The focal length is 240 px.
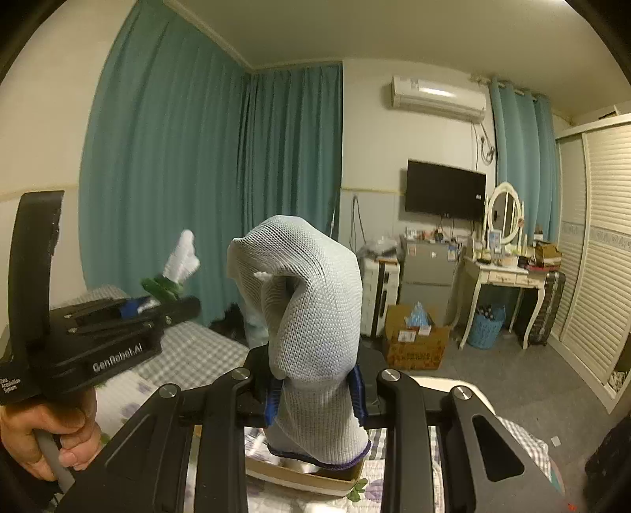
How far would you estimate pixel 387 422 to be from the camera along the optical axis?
2.54 inches

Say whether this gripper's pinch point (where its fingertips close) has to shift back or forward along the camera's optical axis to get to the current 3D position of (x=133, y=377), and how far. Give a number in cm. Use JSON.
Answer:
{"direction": "forward", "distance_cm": 24.4}

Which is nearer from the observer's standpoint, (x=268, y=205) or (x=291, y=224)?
(x=291, y=224)

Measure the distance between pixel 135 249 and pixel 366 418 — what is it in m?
1.386

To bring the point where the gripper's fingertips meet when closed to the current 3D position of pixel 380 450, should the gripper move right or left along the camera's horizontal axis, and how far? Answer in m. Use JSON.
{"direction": "right", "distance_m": 0.106}

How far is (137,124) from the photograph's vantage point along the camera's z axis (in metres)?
0.892

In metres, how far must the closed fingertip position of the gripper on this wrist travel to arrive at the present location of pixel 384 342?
1.571

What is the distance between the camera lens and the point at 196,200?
1.526 meters

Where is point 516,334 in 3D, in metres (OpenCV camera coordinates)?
(1.932, 0.674, 1.657)

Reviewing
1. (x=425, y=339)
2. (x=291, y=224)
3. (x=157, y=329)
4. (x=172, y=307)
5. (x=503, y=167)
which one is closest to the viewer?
(x=291, y=224)

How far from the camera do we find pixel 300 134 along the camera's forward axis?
1946 mm

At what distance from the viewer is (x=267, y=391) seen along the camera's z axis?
7.5 centimetres

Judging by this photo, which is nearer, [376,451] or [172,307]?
[172,307]

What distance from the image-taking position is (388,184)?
1879 mm

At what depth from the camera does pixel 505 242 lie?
64.52 inches

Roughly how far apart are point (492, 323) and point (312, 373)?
6.622 ft

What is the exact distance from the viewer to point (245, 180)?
2.077 metres

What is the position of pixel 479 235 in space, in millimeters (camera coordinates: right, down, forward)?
(1420, -247, 1741)

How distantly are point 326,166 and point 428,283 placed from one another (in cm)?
127.8

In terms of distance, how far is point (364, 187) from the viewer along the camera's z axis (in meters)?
1.933

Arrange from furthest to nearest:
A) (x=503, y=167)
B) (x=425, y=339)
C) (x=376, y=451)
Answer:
1. (x=503, y=167)
2. (x=425, y=339)
3. (x=376, y=451)

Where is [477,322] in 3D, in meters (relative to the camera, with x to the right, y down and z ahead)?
(1.286, 0.462, 1.571)

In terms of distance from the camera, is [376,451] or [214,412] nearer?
[214,412]

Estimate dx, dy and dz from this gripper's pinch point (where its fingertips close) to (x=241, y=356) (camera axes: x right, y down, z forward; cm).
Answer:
(-16.8, 17.1, 37.7)

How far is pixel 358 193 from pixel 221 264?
128.5cm

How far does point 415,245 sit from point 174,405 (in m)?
1.700

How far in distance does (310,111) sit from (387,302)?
1.768 meters
